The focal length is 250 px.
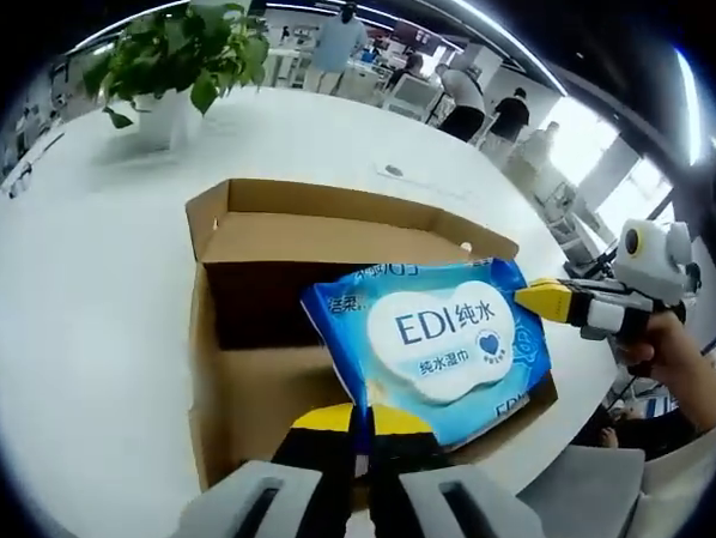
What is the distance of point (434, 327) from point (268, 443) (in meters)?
0.16

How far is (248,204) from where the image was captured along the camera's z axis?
27.1 cm

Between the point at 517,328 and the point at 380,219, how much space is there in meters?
0.23

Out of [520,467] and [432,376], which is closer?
[432,376]

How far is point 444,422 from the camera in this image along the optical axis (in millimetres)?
109

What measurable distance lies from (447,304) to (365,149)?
495 mm

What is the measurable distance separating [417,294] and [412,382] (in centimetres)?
5.4

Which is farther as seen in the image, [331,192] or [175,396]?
[331,192]

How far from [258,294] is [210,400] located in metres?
0.09

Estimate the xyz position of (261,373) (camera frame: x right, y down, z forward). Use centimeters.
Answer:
(-8.3, 8.8, 19.2)

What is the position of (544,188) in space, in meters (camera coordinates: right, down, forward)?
(3.270, -1.505, 3.423)

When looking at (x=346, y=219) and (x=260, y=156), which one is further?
(x=260, y=156)

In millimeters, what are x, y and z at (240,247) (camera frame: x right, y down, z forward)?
(-87, -17, 172)

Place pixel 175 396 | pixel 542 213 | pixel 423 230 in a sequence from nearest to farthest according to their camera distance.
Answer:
pixel 175 396
pixel 423 230
pixel 542 213

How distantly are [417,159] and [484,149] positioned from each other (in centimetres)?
311.0

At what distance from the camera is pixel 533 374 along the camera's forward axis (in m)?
0.14

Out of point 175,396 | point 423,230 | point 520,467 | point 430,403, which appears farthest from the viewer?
point 423,230

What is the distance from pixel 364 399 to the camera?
0.348ft

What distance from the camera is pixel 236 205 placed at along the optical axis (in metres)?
0.27

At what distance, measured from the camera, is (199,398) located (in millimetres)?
103

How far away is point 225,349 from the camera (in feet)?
0.63

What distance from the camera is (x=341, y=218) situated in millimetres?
321

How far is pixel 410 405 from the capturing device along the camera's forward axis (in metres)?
0.11
